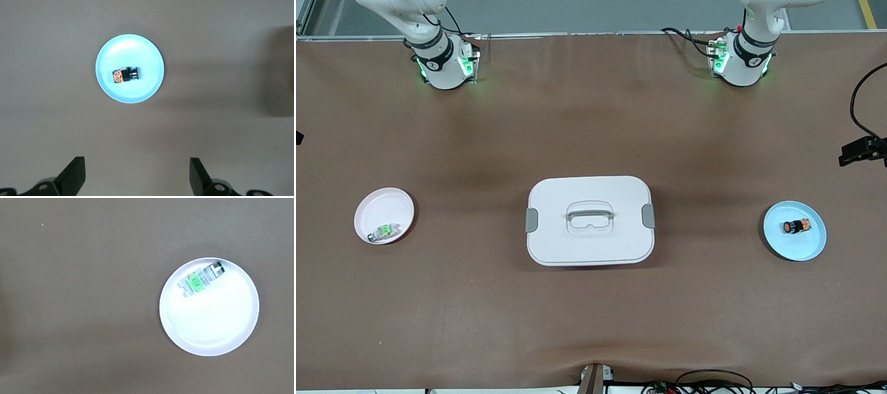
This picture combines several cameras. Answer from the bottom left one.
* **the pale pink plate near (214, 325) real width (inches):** 7.3
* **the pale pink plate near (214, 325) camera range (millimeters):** 628
